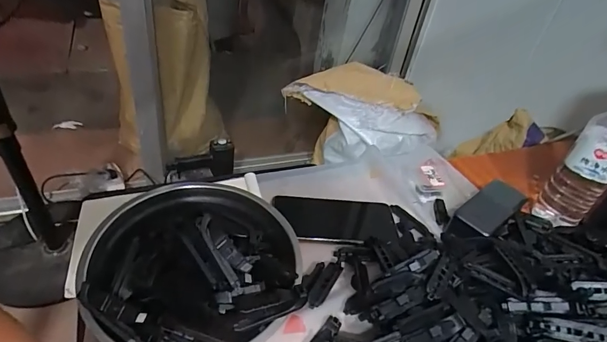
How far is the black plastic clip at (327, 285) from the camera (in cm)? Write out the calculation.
Opposite edges: (337, 263), (310, 308)
Real size ≈ 6.0 cm
Size in the image = √((337 - 310)² + (308 - 263)²) = 52 px
Focal length ≈ 390 px
Distance = focal length · real size / size in the image = 390 · 6.0 / 52 = 45.0 cm
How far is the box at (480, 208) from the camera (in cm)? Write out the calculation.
Opposite edges: (457, 236), (512, 187)
Real size ≈ 10.2 cm
Size in the image = √((512 - 457)² + (236 - 187)²) = 74 px
Distance = focal length · real size / size in the image = 390 · 10.2 / 74 = 53.8 cm
